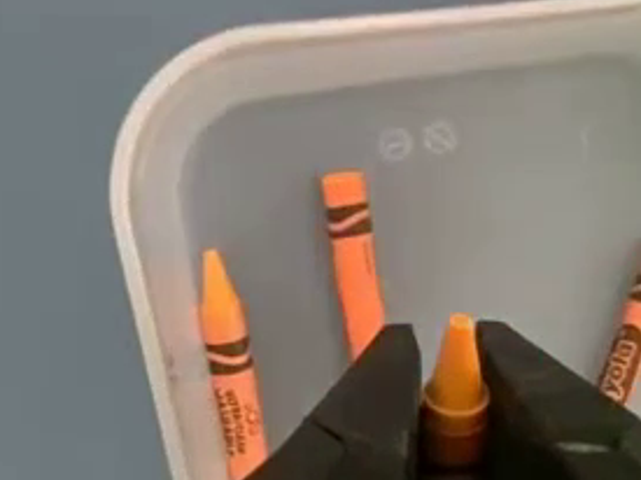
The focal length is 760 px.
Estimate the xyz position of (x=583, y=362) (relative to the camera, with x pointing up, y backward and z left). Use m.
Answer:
(-0.029, -0.174, -0.062)

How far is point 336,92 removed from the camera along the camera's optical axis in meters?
0.154

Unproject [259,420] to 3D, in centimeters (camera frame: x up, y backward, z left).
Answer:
(-3.7, -15.6, 1.2)

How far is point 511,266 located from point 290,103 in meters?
0.061

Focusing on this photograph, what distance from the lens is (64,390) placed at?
0.152 meters

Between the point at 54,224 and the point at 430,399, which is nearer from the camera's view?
the point at 430,399

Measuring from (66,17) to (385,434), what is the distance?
107 millimetres

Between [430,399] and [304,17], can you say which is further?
[304,17]

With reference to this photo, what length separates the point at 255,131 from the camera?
5.98 inches

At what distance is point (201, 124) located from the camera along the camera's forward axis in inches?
5.86

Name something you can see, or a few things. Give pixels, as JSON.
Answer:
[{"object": "clear bin", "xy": [565, 85]}]

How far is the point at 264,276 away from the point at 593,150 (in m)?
0.079

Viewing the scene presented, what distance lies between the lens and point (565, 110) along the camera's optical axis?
0.539 feet

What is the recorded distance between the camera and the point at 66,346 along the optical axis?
0.495ft

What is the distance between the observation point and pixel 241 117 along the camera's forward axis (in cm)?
15.1

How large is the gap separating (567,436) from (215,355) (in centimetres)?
9.2

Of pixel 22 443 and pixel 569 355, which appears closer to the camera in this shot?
pixel 22 443

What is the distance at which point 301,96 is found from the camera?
153mm
